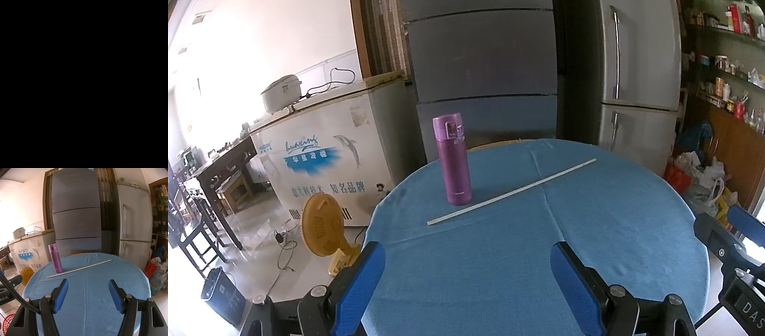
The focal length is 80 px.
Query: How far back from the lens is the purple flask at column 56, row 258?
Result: 42.8 centimetres
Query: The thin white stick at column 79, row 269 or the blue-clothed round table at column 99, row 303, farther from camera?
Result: the thin white stick
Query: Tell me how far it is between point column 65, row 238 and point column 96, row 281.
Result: 56.0 centimetres
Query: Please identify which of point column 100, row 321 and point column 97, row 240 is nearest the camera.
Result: point column 100, row 321
